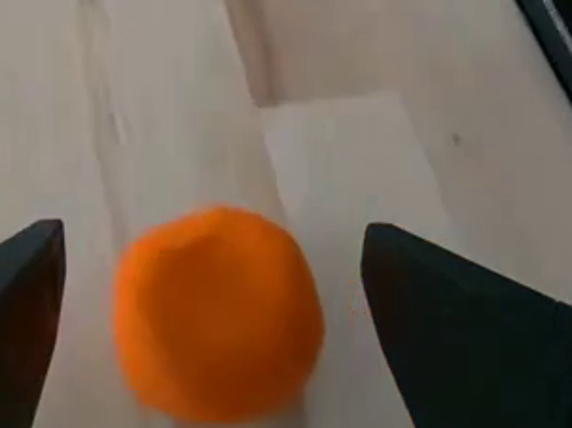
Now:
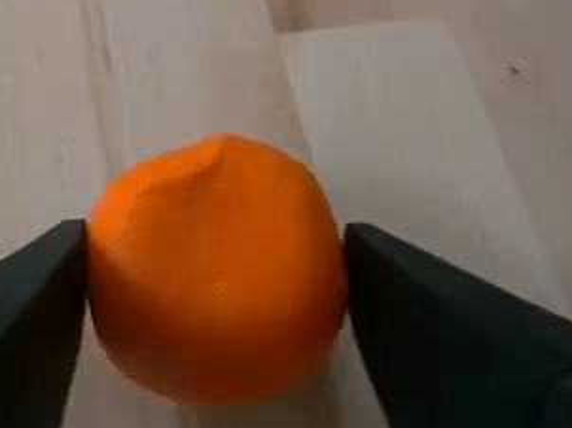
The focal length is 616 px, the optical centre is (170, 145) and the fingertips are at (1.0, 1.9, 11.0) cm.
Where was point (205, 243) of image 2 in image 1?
[205, 300]
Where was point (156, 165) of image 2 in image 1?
[161, 233]
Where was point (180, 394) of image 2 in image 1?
[182, 416]
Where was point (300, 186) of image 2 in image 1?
[282, 248]
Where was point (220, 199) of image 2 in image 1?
[217, 262]
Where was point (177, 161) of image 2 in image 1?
[179, 230]
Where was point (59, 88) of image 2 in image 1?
[72, 157]
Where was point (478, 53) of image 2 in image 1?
[425, 124]
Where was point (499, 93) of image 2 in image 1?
[443, 157]
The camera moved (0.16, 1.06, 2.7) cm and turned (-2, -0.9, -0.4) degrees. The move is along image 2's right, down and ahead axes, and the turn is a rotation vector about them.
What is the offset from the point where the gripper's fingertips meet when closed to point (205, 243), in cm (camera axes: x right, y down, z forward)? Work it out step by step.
Match in image 1: (205, 300)
Lens distortion: small
Corrected for the turn = (205, 300) rotated by (2, 0.9, 0.4) degrees = (213, 278)
Disparity in y = 278 - 243 = 35 px
Pixels from centre = 278 - 145 = 133 px
Depth = (focal length * move down - pixels from centre * move ahead) / disparity = (616 * 1.06 - 133 * 2.7) / 35 = (652.96 - 359.1) / 35 = 293.86 / 35 = 8.4 cm
Right of the camera = (x - centre x) * depth / focal length = (205 - 170) * 8.4 / 616 = 0.5 cm
Down from the camera = (y - centre y) * depth / focal length = (243 - 145) * 8.4 / 616 = 1.3 cm
From the fingertips = (right, down, depth) - fingertips = (0.5, 1.3, 8.4) - (1.0, 1.9, 11.0) = (-0.5, -0.6, -2.6) cm
Is that point where the fingertips would close? maybe
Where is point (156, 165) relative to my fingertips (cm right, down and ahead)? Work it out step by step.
Match in image 1: (161, 233)
Lens distortion: small
Corrected for the turn = (161, 233) rotated by (2, 0.9, 0.4) degrees = (170, 211)
Disparity in y = 211 - 165 = 46 px
Pixels from centre = 211 - 145 = 66 px
Depth = (focal length * move down - pixels from centre * move ahead) / disparity = (616 * 1.06 - 66 * 2.7) / 46 = (652.96 - 178.2) / 46 = 474.76 / 46 = 10.3 cm
Right of the camera = (x - centre x) * depth / focal length = (156 - 170) * 10.3 / 616 = -0.2 cm
Down from the camera = (y - centre y) * depth / focal length = (165 - 145) * 10.3 / 616 = 0.3 cm
From the fingertips = (right, down, depth) - fingertips = (-0.2, 0.3, 10.3) - (1.0, 1.9, 11.0) = (-1.2, -1.6, -0.7) cm
Is that point where the fingertips would close? maybe
